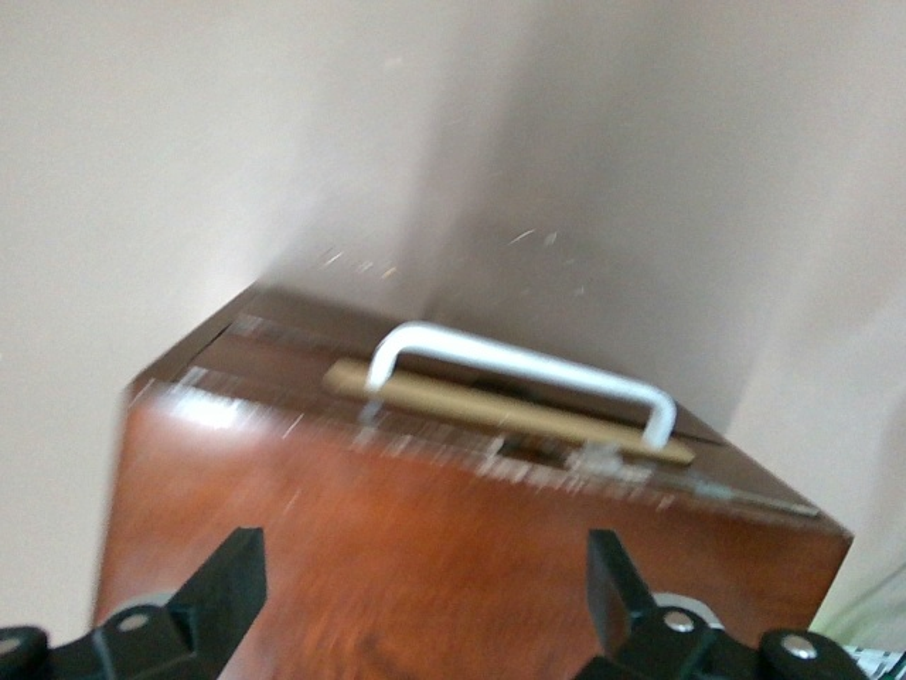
Fingers up or down in cam image for the white handle at (435, 340) ... up
the white handle at (435, 340) along-axis offset from the gripper tips ... 114 mm
